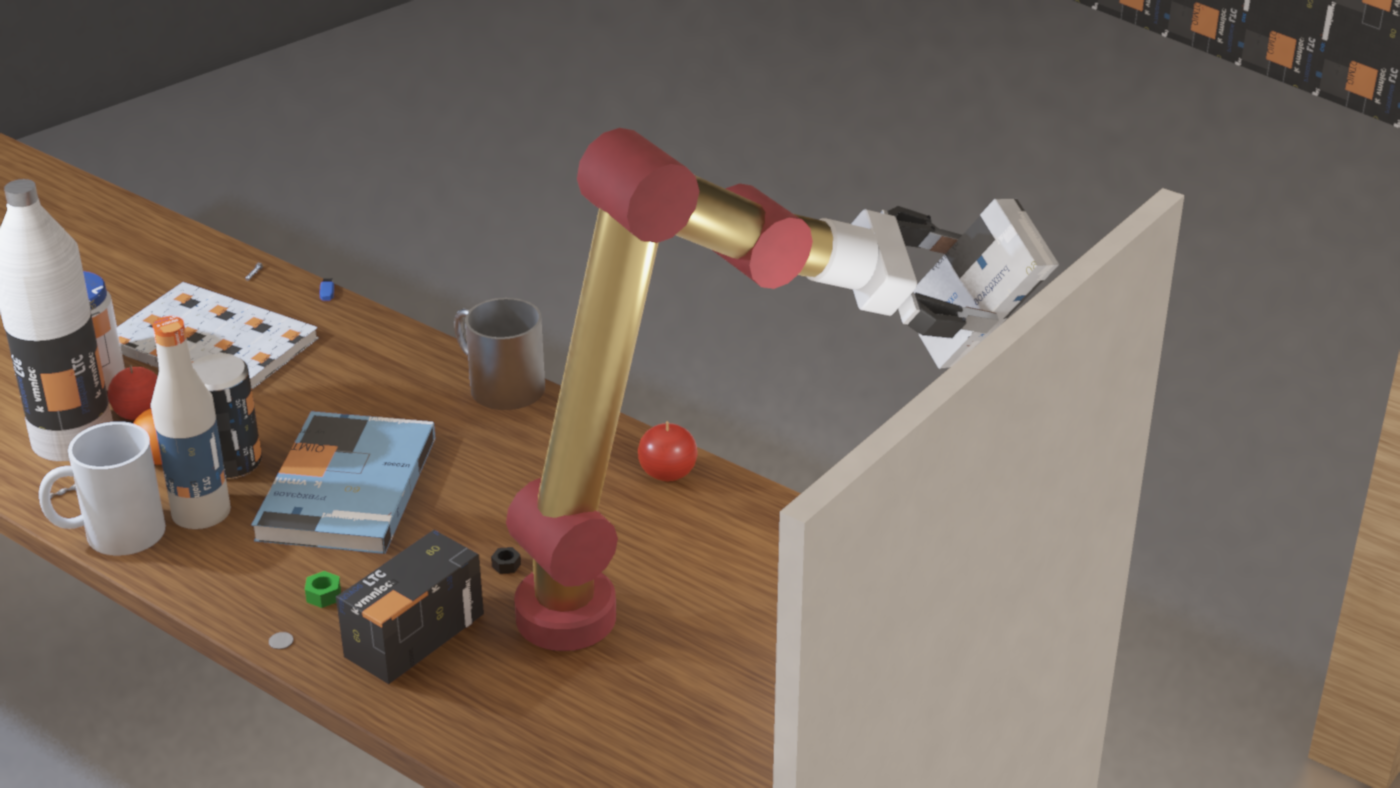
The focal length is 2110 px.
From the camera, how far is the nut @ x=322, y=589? roughly 2.08 metres
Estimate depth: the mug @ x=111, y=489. roughly 2.08 metres
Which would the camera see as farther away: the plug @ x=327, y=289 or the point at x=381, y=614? the plug @ x=327, y=289
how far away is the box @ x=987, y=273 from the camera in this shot roughly 2.13 metres
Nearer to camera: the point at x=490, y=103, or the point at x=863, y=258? the point at x=863, y=258
